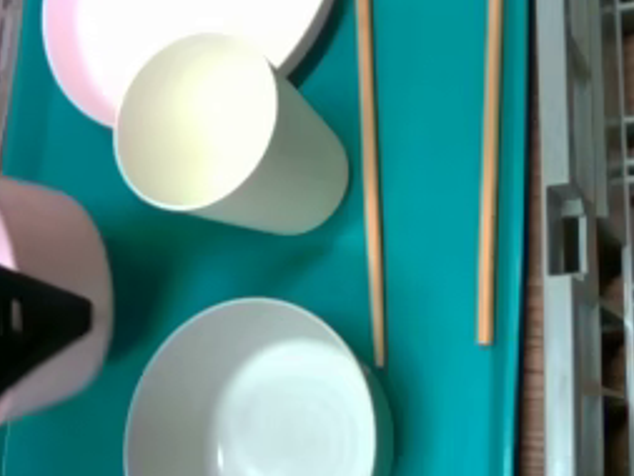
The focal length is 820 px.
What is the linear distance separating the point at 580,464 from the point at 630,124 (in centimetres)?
16.0

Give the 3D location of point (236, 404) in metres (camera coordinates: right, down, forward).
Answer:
(-0.036, 0.078, 0.392)

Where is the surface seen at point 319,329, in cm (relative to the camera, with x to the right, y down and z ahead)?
(0.2, 3.9, 35.4)

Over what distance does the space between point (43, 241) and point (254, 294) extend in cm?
9.5

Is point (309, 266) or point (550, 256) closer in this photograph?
point (550, 256)

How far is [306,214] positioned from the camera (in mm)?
384

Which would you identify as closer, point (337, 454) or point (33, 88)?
point (337, 454)

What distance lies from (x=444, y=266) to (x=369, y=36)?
0.412ft

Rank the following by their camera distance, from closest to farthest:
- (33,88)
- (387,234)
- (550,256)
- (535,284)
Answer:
(550,256), (535,284), (387,234), (33,88)

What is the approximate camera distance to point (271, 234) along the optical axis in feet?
1.373

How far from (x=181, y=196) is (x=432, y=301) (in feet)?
0.377

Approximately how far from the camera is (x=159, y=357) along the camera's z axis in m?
0.369

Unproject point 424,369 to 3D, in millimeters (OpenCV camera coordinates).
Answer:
(48, 59, 359)

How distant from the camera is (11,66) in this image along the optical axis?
535 mm

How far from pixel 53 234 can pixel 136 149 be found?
2.46 inches

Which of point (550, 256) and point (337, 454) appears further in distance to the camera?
point (337, 454)

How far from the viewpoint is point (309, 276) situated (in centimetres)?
40.1

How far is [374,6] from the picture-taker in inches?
16.60

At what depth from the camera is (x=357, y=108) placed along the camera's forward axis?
1.345ft

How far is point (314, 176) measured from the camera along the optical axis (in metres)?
0.365

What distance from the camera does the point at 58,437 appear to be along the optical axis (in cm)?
45.3

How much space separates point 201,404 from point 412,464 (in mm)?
102

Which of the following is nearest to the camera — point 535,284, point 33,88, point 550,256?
point 550,256
